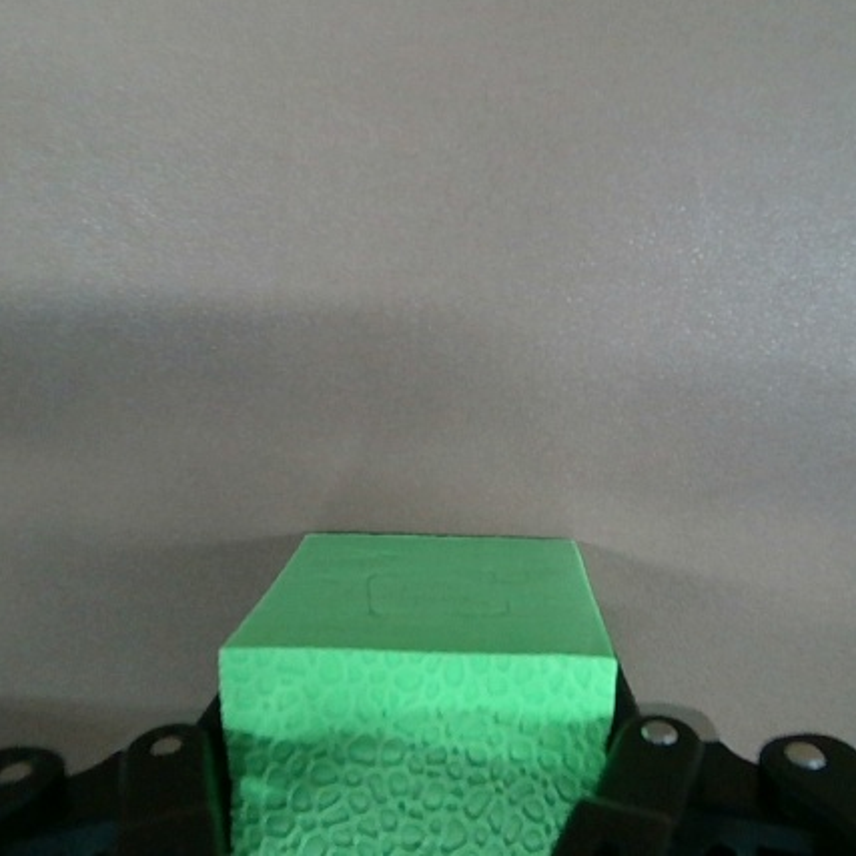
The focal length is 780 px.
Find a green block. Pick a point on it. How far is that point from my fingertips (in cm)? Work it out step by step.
Where the fingertips would meet: pixel (432, 660), depth: about 16.4 cm
Green block: pixel (419, 684), depth: about 11.2 cm
Forward = object depth - fingertip depth = 11.2 - 16.4 = -5.2 cm
Right of the fingertips: about 0.2 cm
Down from the fingertips: about -1.5 cm
Distance = sqrt(forward^2 + right^2 + down^2) = sqrt((-5.2)^2 + 0.2^2 + (-1.5)^2) = 5.4 cm
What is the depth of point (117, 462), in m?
0.17
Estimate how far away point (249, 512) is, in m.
0.17
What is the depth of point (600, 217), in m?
0.17
